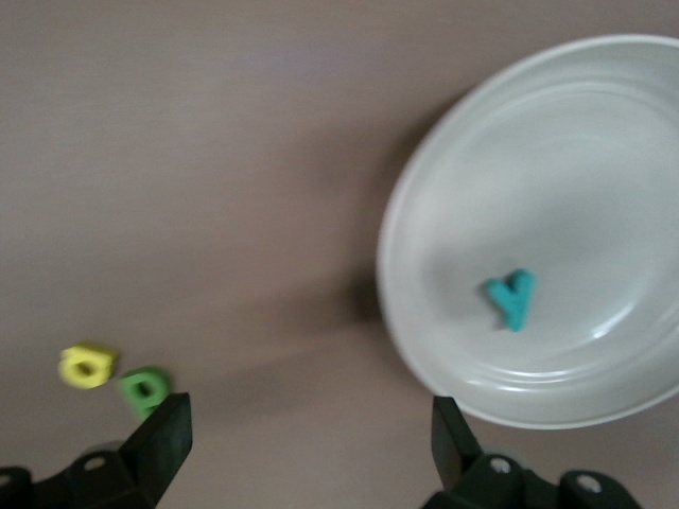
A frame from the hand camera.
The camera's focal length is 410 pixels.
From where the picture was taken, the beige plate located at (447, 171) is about 0.201 m away.
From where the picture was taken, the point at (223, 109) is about 0.197 m away.
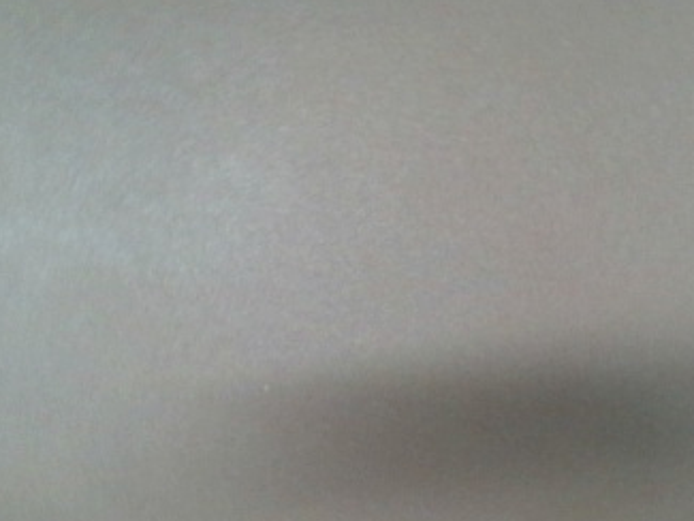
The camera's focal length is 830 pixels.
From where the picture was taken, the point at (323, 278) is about 0.195 m away.
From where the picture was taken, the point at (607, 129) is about 0.195 m away.
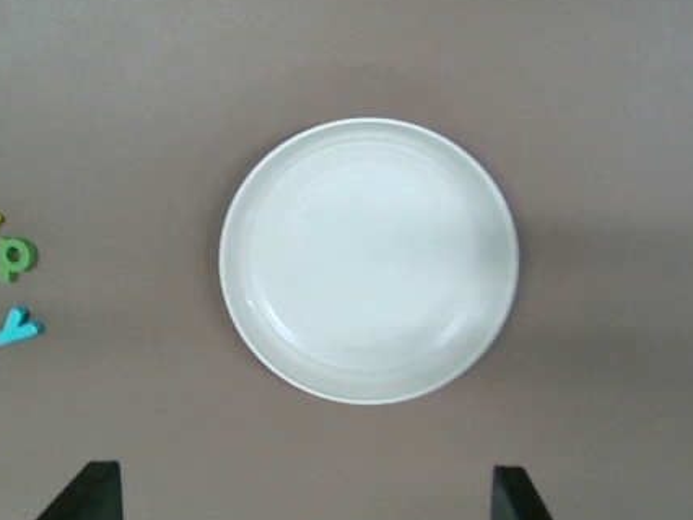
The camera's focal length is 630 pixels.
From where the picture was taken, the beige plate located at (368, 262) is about 0.441 m away.
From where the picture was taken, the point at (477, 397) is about 0.468 m away.
